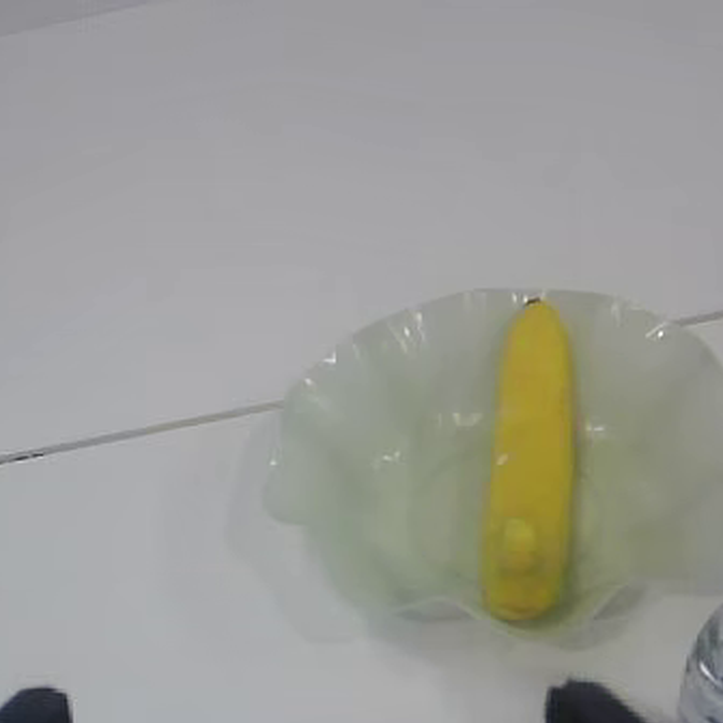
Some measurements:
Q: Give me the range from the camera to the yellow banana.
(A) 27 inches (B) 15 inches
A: B
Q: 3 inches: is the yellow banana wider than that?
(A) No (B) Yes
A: A
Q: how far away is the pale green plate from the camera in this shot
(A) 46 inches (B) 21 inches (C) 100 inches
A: B
